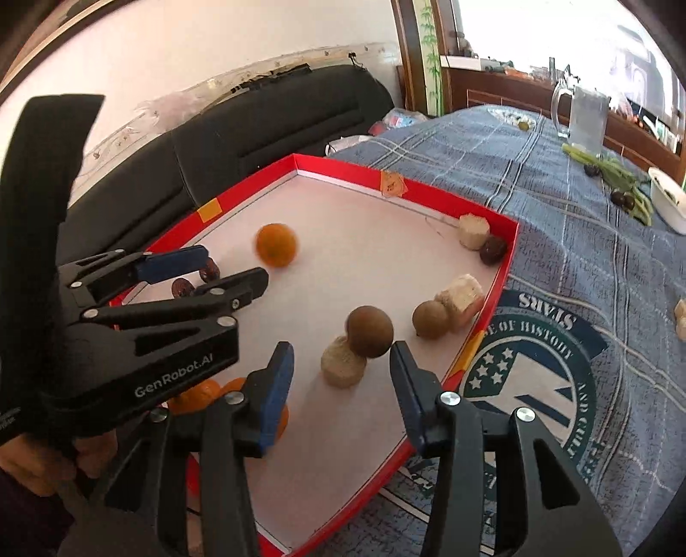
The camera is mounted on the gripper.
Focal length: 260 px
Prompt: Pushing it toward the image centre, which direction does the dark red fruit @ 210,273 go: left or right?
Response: right

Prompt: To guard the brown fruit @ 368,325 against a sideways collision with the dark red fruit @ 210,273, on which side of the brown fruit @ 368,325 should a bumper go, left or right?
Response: left

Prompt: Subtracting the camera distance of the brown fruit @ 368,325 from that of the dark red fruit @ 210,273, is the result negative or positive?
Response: positive

